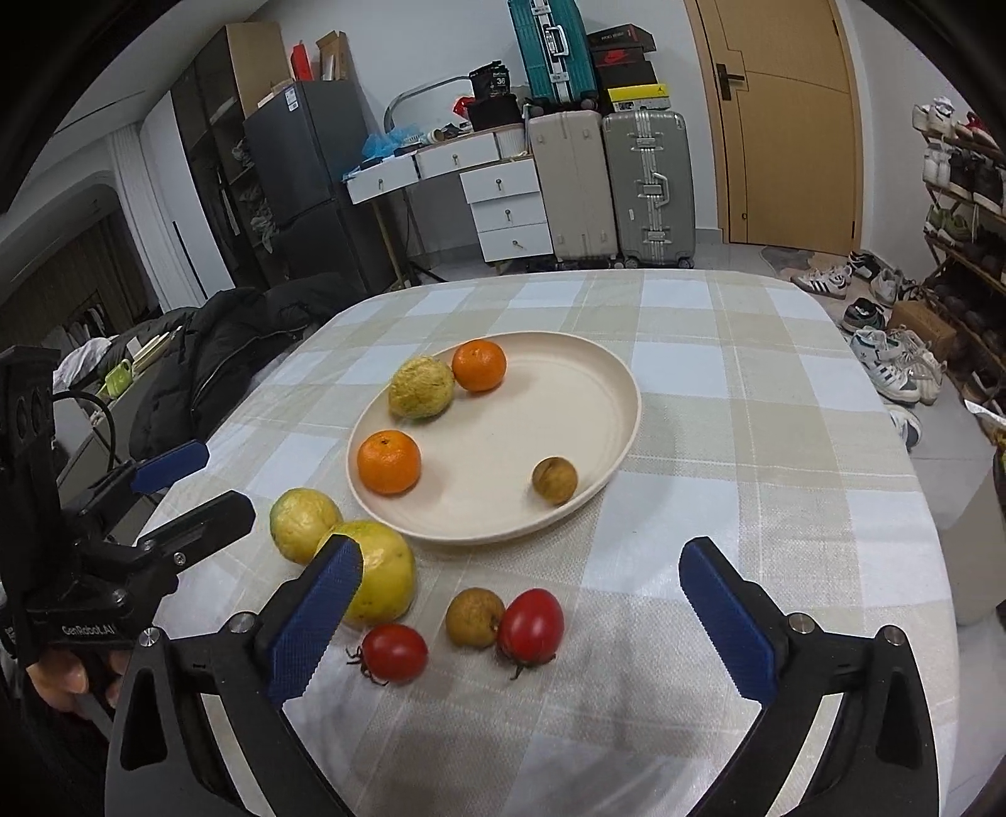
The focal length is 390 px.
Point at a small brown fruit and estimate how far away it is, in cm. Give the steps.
Pixel: (554, 479)
Endpoints: (540, 496), (572, 464)
Apparent size = sqrt((572 - 540)^2 + (496 - 464)^2) = 45 px
Physical size: about 2.5 cm
Depth = focal length * physical size / apparent size = 390 * 2.5 / 45 = 21.7 cm
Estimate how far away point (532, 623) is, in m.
0.151
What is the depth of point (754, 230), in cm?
234.2
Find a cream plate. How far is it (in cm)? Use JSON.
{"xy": [604, 402], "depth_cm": 27.0}
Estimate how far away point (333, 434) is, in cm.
32.9
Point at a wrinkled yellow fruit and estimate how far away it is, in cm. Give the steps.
Pixel: (420, 386)
Endpoints: (420, 356), (423, 421)
Apparent size = sqrt((423 - 420)^2 + (421 - 356)^2) = 65 px
Physical size: about 5.0 cm
Depth = focal length * physical size / apparent size = 390 * 5.0 / 65 = 30.0 cm
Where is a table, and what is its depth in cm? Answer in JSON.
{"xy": [755, 440], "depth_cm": 22.2}
